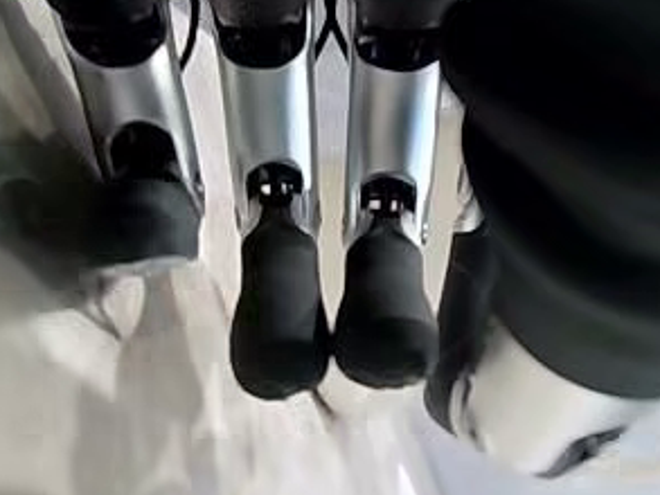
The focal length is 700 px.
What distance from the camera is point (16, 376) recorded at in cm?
10.8

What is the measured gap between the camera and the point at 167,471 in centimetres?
14.0

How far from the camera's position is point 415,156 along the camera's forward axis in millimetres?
143

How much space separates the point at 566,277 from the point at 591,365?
21mm

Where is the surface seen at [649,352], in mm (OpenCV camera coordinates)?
(38, 12, 81)

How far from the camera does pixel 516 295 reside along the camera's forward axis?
0.288 feet

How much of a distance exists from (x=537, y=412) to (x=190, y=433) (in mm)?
79

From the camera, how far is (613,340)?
8.2 centimetres

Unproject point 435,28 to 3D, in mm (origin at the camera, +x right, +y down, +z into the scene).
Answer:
(18, -38, 124)

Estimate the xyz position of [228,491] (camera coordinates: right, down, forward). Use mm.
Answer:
(-24, 58, 163)

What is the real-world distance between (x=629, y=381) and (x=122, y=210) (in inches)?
3.41

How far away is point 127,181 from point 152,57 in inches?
0.88

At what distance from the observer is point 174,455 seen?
14.4cm

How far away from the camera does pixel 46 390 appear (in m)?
0.11

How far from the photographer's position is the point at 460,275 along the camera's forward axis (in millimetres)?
129

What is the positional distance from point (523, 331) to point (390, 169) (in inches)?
2.30

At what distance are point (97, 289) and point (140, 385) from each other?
0.02 m

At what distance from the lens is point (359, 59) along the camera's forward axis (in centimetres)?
13.0
